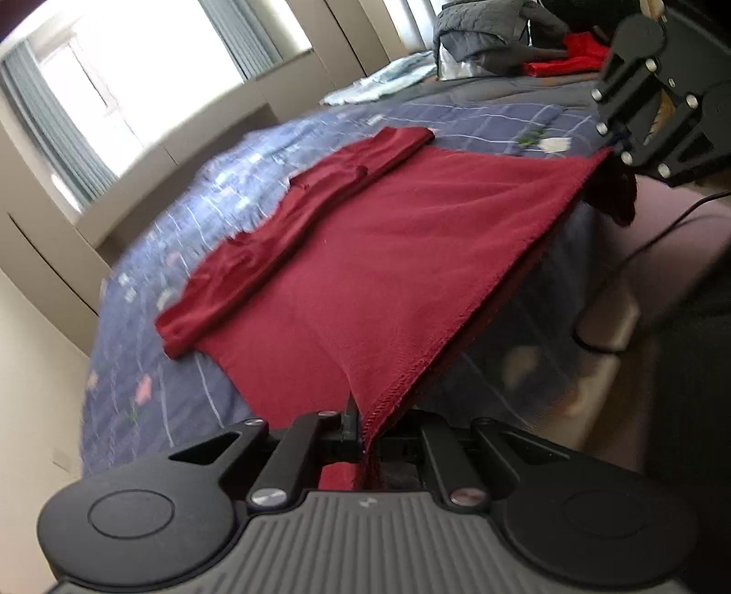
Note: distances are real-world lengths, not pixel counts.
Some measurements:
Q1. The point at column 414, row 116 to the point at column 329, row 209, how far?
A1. 36 cm or so.

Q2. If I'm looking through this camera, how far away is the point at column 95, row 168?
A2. The depth is 156 cm.

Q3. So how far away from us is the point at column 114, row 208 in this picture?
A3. Roughly 148 cm from the viewpoint.

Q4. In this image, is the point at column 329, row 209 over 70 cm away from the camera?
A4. nope

